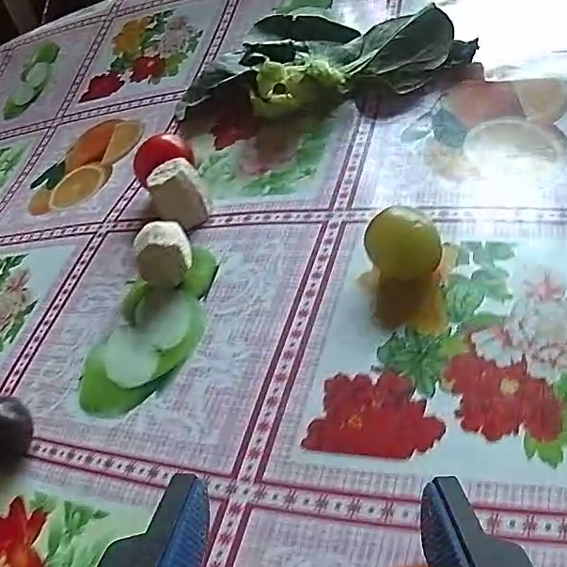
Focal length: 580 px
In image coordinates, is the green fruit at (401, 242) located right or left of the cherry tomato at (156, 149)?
right
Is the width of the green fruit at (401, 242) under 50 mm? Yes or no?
yes
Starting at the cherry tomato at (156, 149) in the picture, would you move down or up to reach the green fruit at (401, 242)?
down
